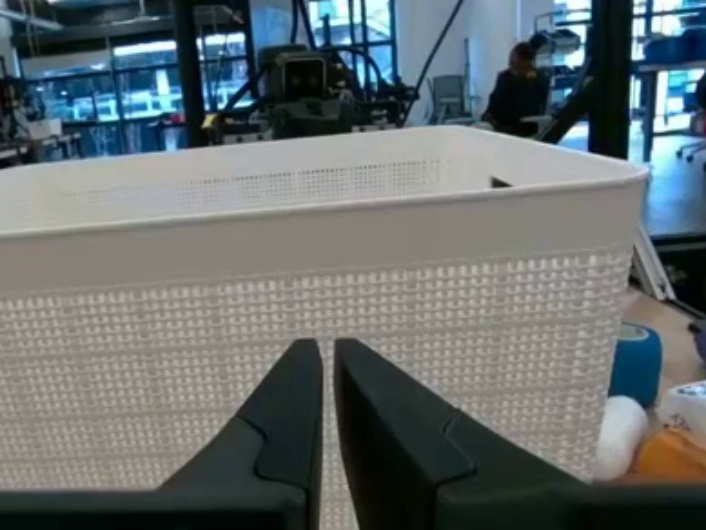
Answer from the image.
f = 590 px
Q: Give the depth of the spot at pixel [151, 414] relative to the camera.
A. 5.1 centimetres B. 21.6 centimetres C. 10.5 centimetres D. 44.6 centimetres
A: B.
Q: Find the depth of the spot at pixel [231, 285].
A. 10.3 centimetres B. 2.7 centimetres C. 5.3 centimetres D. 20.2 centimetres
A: D.
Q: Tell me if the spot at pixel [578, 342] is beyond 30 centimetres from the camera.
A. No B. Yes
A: A.
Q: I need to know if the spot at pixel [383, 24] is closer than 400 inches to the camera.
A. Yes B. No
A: A.
